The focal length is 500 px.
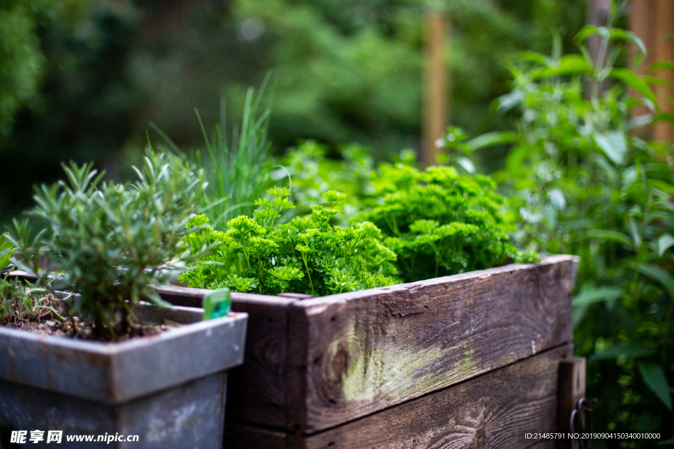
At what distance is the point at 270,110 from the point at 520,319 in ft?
2.94

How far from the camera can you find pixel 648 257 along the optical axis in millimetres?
1705

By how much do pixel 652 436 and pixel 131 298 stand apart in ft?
5.24

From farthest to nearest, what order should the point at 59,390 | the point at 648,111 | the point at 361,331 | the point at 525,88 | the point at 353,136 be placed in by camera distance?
the point at 353,136 > the point at 648,111 > the point at 525,88 > the point at 361,331 > the point at 59,390

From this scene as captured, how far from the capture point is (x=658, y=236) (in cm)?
187

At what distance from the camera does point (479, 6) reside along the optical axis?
823 cm

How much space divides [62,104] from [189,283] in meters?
10.2

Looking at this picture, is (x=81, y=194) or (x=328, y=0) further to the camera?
(x=328, y=0)

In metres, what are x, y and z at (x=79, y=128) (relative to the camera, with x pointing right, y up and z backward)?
(-5.21, 1.94, -10.09)

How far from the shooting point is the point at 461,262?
122cm

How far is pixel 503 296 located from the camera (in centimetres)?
122

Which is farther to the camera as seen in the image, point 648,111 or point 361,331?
point 648,111

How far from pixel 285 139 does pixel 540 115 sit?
755cm

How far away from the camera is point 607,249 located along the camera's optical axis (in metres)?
2.08

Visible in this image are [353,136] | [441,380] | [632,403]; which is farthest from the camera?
[353,136]

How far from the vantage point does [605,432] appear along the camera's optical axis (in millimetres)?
1596

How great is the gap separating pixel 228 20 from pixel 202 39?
4.33ft

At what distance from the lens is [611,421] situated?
5.71 ft

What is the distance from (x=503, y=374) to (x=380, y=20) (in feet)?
34.3

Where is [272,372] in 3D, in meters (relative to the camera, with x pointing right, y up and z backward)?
(-0.10, -0.24, -0.81)

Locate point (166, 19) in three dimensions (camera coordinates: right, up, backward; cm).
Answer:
(-385, 462, -1123)

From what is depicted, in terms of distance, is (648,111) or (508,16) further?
(508,16)

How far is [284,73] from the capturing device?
999cm
